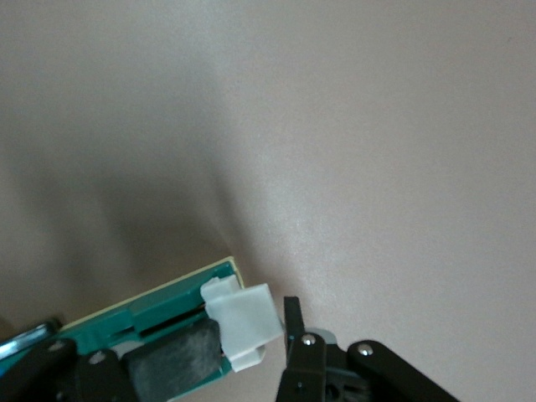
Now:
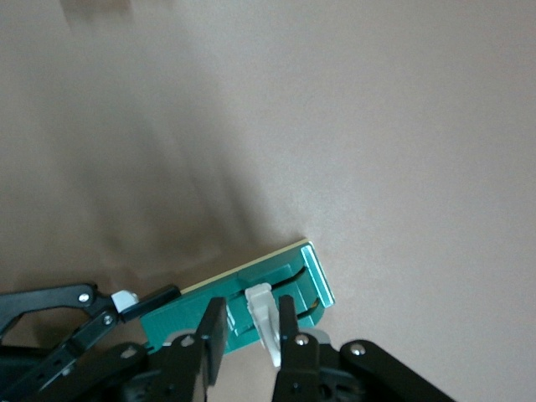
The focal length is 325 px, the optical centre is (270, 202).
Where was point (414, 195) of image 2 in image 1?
[365, 202]
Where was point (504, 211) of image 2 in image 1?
[470, 222]
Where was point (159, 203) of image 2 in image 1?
[40, 211]
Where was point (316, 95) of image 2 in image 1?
[245, 81]
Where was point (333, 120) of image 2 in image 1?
[266, 110]
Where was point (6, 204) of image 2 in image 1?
out of view
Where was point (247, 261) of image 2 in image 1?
[155, 286]
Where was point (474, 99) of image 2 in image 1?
[432, 90]
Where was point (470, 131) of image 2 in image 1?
[429, 127]
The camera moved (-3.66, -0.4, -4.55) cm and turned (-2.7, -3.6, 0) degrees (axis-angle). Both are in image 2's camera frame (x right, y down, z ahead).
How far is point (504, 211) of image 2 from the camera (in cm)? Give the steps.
Match in image 1: (470, 222)
Lens distortion: small
Without the rotation = (470, 222) rotated by (2.7, 3.6, 0) degrees = (499, 207)
Shift in x = 499 - 504 = -5 px, too small to triangulate
Estimated depth ~ 24.3 cm
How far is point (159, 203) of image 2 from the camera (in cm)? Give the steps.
Match in image 1: (40, 211)
Lens distortion: small
Without the rotation = (40, 211) rotated by (2.7, 3.6, 0) degrees = (69, 196)
Shift in x = 69 - 159 = -90 px
Pixels from centre = 69 - 270 = -201 px
Depth = (focal length * move right - pixels from centre * move ahead) / shift = (325 * (-3.66) - (-201) * (-4.55)) / (-90) = (-1189.5 - 914.55) / (-90) = -2104.05 / (-90) = 23.4 cm
